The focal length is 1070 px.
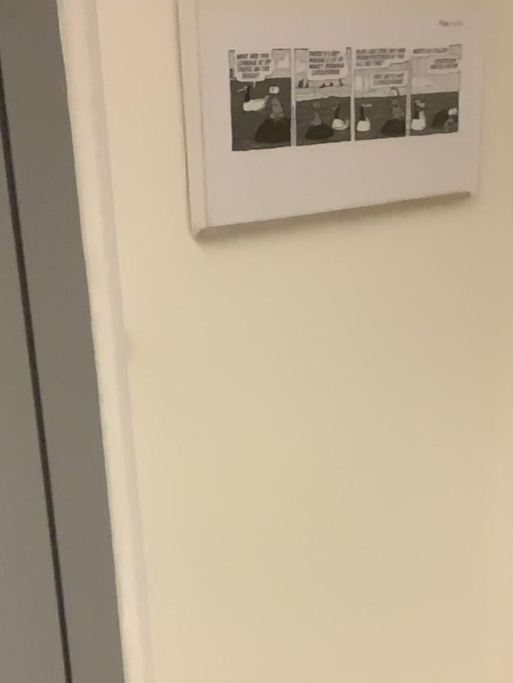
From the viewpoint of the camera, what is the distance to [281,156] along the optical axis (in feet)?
2.12

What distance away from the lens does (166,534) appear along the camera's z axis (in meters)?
0.66

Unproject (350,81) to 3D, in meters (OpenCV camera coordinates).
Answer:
(0.06, -0.16, 0.66)

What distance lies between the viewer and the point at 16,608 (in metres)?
0.64

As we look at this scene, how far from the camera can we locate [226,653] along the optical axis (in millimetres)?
703

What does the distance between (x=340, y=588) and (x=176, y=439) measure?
189 millimetres

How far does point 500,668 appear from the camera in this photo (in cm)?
84

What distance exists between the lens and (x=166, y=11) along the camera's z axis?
0.59m

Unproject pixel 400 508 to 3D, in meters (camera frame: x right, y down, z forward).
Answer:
(0.10, 0.12, 0.77)

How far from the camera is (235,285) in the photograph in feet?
2.13

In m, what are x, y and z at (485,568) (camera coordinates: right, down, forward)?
(0.18, 0.18, 0.82)

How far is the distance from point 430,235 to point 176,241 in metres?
0.20

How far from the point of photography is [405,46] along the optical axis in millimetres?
681

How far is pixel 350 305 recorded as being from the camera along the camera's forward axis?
27.6 inches
